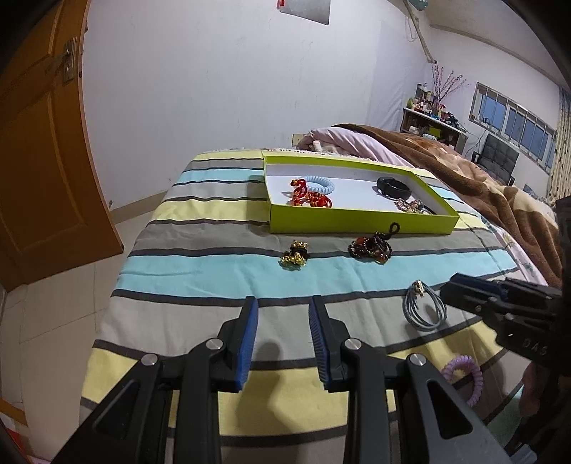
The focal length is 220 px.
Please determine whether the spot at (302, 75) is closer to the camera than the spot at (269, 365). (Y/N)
N.
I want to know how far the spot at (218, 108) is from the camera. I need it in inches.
~39.4 inches.
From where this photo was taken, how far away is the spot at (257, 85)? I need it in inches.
~40.1 inches.
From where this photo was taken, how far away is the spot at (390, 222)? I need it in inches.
~9.1 inches.
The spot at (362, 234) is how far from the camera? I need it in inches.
~9.4 inches.
